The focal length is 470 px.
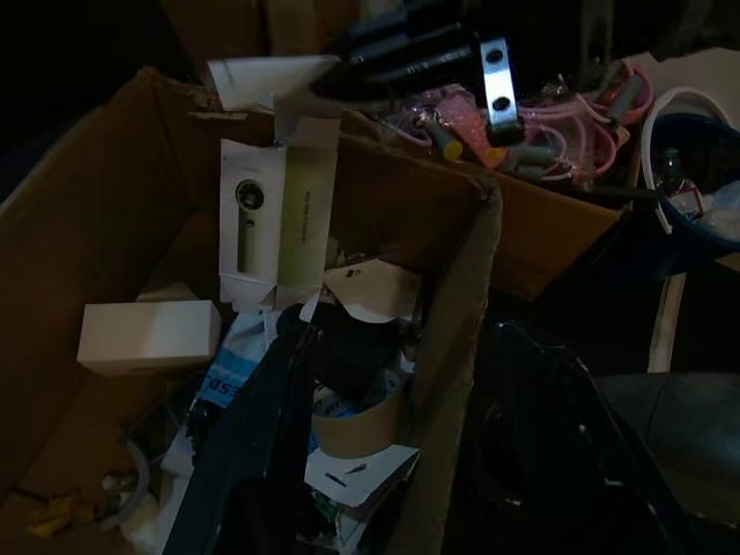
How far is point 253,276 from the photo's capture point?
1.269ft

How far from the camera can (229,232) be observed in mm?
373

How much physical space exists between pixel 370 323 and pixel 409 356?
0.045m

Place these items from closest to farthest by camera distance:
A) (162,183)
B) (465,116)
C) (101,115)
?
(101,115), (162,183), (465,116)

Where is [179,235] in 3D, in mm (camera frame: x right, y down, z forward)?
(-185, -36, 449)

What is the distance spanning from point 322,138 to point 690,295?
985 millimetres

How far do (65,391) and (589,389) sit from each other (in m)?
0.409

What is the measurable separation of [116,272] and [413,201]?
0.821 ft

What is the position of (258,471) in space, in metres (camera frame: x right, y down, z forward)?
(-0.016, 0.027, 0.064)

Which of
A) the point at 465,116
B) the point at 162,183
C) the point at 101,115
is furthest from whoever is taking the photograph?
the point at 465,116

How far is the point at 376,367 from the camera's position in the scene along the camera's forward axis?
388mm

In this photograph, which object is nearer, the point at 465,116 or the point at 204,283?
the point at 204,283

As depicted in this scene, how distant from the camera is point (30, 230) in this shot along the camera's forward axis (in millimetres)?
292

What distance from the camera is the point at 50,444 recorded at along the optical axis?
1.189 feet

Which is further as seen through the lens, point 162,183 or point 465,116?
point 465,116

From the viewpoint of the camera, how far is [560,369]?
8.4cm

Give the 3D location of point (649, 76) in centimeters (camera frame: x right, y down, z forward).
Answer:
(48.1, -34.4, 83.3)

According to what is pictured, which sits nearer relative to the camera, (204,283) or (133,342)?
(133,342)

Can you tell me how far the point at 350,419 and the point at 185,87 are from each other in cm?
26.8

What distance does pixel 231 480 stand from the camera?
65 millimetres

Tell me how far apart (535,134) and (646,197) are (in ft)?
0.683

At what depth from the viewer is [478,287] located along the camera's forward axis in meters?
0.321

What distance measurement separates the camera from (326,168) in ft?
1.149
